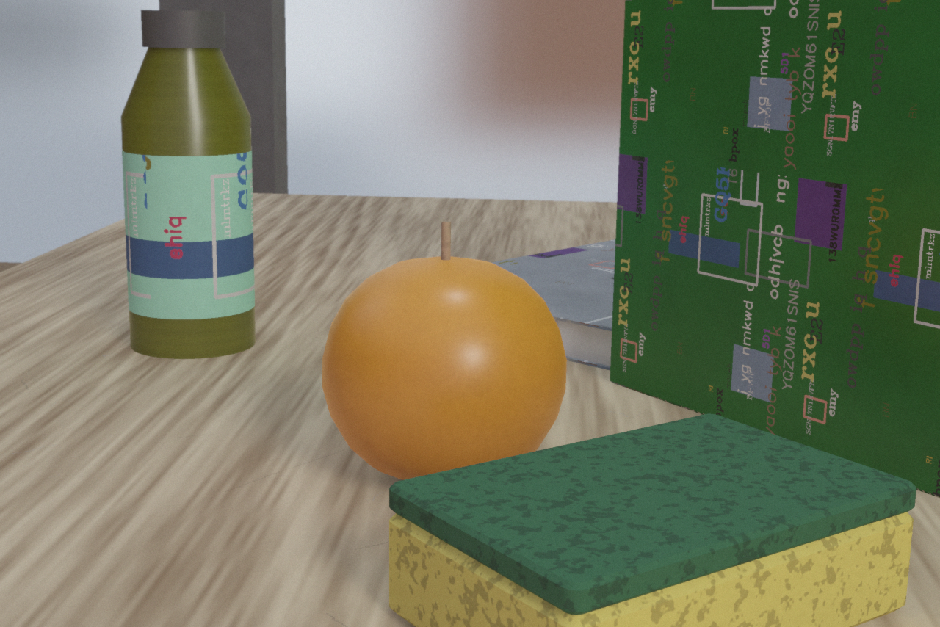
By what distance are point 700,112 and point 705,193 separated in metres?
0.025

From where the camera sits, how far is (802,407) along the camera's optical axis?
38.3 centimetres

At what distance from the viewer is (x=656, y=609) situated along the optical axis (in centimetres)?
23.3

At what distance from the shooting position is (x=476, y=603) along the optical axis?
0.245 m

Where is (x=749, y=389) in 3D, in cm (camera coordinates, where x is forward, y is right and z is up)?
(40.0, 8.6, -2.3)

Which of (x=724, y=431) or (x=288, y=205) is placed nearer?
(x=724, y=431)

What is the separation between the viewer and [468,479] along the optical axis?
10.69 inches

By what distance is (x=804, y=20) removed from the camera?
0.367 metres

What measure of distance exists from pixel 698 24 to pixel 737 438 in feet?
0.508

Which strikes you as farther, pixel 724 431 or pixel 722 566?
pixel 724 431

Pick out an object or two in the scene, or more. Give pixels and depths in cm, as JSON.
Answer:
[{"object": "sponge", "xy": [653, 535], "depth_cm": 24.3}]

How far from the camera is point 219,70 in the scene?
0.471m

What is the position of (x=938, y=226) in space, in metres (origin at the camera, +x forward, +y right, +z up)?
(0.338, 0.122, 0.023)

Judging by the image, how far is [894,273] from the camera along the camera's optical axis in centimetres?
35.1

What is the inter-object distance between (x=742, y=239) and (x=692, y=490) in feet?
0.481

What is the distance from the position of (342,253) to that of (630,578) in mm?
491

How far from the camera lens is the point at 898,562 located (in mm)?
273

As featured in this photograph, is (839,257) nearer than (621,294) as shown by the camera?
Yes
